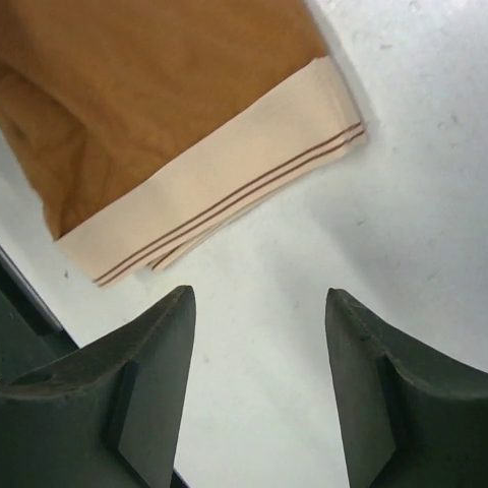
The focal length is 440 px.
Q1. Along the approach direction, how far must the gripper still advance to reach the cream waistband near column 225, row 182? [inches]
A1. 3.0 in.

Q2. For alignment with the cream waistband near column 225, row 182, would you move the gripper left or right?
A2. Left.

